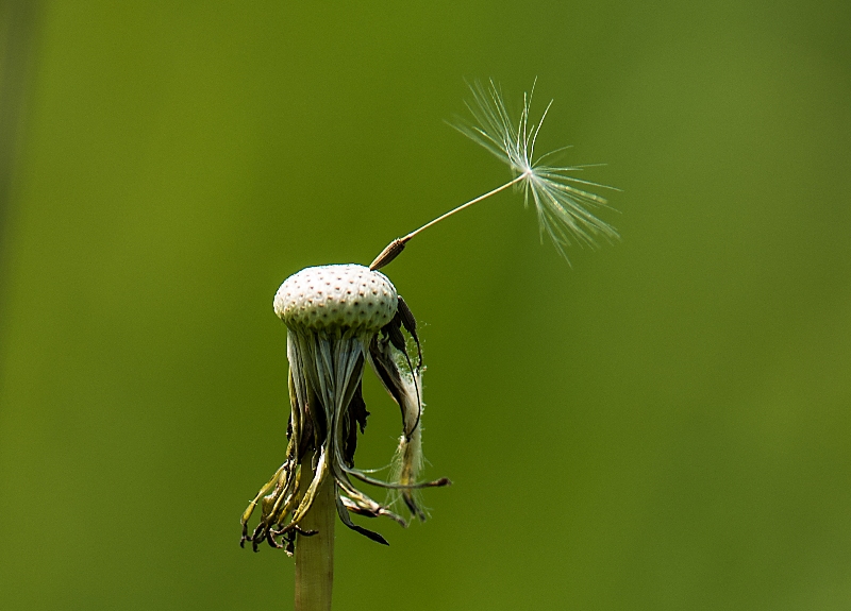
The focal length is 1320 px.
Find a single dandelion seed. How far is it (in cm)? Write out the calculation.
Position in the image: (529, 176)
Edges: (452, 125), (618, 236)
Size in the image = √((618 − 452)² + (236 − 125)²) = 200 px
Actual size ≈ 1.4 cm
Distance = focal length × actual size ÷ size in the image = 1320 × 1.4 ÷ 200 = 9.2 cm
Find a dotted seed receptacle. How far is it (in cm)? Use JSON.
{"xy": [336, 298], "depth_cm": 7.0}
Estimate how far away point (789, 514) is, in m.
0.12
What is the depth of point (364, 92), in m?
0.13
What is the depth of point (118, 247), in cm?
12.2
